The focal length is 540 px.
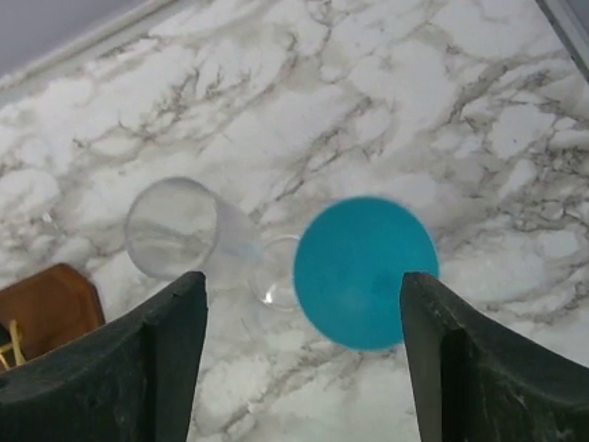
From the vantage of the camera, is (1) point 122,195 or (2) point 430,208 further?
(1) point 122,195

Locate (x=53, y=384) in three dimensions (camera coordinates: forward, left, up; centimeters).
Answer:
(7.8, 3.4, -2.3)

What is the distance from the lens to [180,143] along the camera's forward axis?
1.742 feet

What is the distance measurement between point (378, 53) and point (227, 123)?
0.518ft

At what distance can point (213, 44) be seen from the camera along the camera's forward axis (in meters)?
0.545

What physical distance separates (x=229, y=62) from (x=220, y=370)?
11.59 inches

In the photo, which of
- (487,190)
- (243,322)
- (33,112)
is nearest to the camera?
(487,190)

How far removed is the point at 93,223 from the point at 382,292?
0.352 meters

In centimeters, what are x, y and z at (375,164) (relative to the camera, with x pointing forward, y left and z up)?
(47.4, -7.2, 5.0)

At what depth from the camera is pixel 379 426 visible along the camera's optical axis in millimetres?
429

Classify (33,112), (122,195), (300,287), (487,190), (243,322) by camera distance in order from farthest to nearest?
1. (33,112)
2. (122,195)
3. (243,322)
4. (487,190)
5. (300,287)

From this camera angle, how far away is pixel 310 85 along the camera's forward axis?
0.507 metres

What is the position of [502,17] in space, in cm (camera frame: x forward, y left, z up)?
(47.0, -18.8, 18.4)

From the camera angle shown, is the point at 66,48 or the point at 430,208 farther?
the point at 66,48

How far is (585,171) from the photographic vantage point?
1.394 feet

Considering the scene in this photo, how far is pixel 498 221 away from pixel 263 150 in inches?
8.65

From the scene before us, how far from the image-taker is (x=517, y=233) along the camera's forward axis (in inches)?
16.93

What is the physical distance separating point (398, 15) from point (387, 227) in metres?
0.286

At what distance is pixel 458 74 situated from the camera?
0.470 m

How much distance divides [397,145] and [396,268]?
0.210 metres

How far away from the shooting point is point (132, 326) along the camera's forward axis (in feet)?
0.342

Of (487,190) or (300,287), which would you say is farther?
(487,190)

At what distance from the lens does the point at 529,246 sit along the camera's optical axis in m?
0.426
